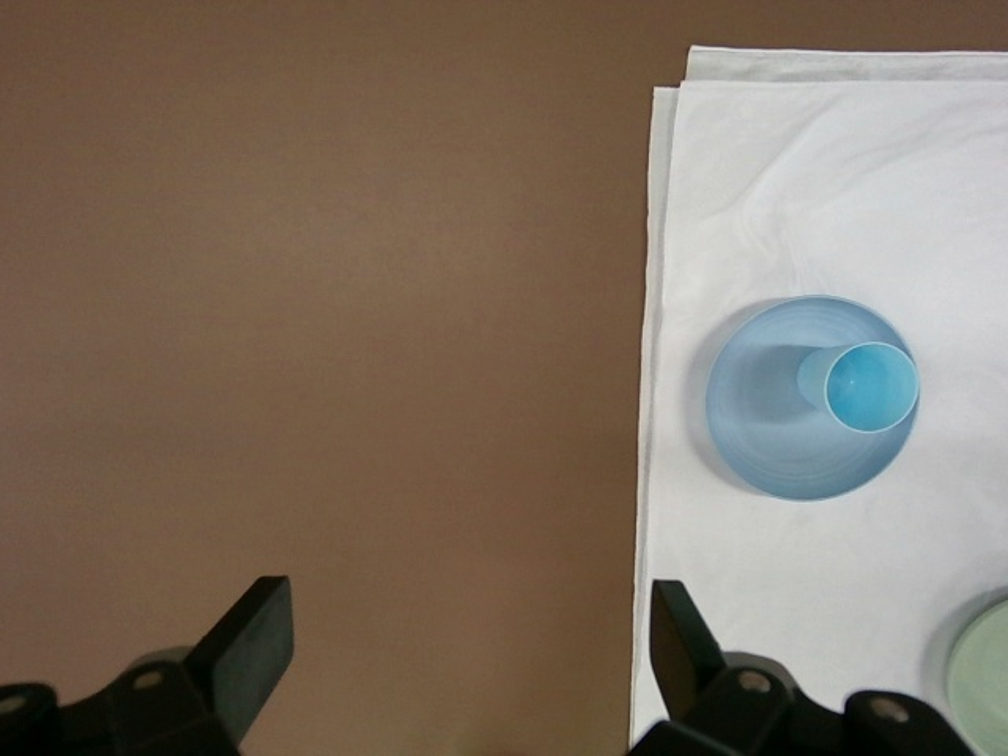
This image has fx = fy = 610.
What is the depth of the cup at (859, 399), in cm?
54.7
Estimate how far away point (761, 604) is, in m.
0.612
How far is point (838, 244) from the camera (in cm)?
56.6
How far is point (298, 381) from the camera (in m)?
0.627
